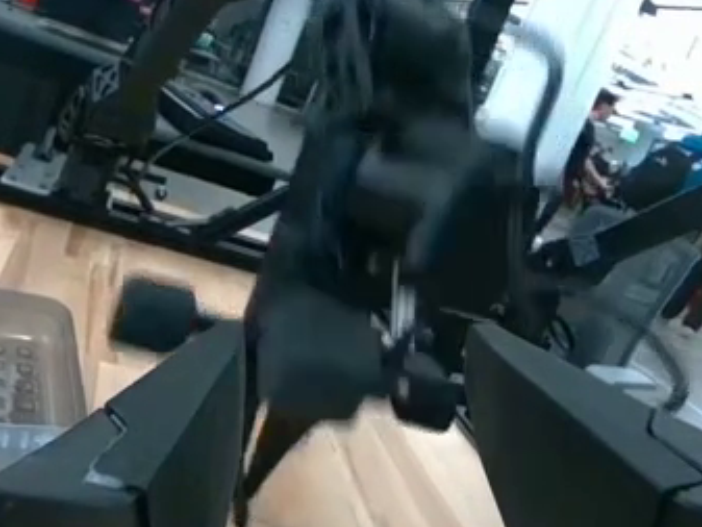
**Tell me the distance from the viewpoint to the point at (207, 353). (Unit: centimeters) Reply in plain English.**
Around 9.2 cm.

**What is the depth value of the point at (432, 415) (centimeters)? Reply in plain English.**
Approximately 34.7 cm.

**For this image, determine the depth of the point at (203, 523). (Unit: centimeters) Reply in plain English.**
Roughly 7.8 cm.

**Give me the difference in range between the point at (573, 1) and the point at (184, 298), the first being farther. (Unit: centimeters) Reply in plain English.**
Around 261.1 cm deeper.

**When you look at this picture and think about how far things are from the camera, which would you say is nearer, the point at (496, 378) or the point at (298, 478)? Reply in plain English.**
Closer: the point at (496, 378)

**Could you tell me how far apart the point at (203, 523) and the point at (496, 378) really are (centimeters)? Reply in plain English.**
4.3 cm or so.

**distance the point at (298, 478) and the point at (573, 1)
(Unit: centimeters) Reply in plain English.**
296.9 cm or so.

